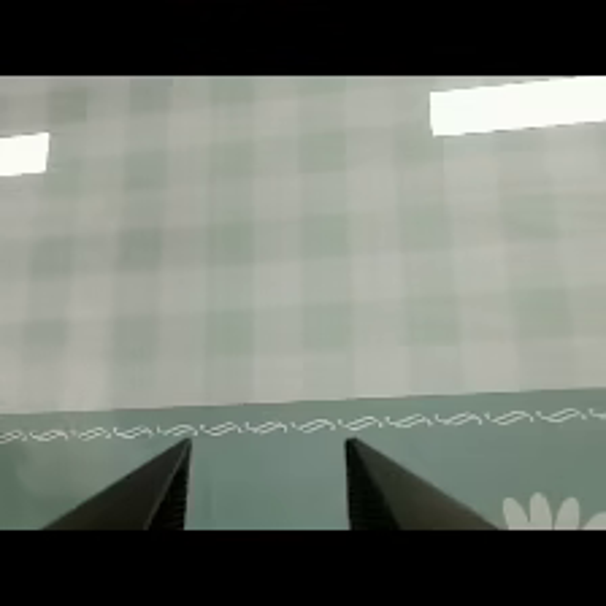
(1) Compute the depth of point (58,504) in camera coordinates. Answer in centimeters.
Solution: 48.1 centimeters.
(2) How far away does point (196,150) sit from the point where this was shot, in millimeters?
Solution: 556 millimeters.
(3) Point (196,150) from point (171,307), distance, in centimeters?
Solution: 14.9 centimeters.
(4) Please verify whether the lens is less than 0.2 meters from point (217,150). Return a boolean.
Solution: False
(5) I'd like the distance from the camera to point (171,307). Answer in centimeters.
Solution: 51.7 centimeters.
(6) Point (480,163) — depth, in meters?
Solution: 0.506 meters.
